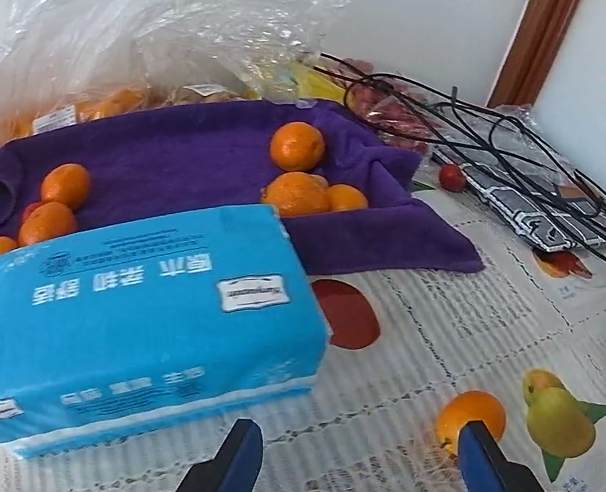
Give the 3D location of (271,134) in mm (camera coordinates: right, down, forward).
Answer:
(-33, -110, 371)

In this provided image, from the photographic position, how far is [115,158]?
0.33 metres

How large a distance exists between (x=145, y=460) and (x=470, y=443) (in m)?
0.14

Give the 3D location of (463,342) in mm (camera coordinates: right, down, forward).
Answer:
(96, 56, 213)

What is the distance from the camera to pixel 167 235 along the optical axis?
0.535 feet

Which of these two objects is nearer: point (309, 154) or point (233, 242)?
point (233, 242)

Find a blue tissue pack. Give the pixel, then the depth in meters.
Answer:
[147,320], 0.131 meters

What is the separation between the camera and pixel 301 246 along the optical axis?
22.9cm

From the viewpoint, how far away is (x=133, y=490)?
0.13 m

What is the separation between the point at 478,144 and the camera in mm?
385

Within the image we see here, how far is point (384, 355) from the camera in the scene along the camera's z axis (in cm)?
20.0

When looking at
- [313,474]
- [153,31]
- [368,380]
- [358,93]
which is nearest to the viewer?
[313,474]

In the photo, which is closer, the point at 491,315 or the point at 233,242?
the point at 233,242

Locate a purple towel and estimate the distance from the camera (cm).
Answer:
(191, 157), 33.3 cm

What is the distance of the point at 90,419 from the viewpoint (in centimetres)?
12.6

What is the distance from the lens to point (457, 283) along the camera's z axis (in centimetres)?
25.2

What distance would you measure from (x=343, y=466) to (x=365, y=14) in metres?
0.53

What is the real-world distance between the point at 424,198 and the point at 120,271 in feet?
0.85

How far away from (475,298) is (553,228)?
13.4 cm
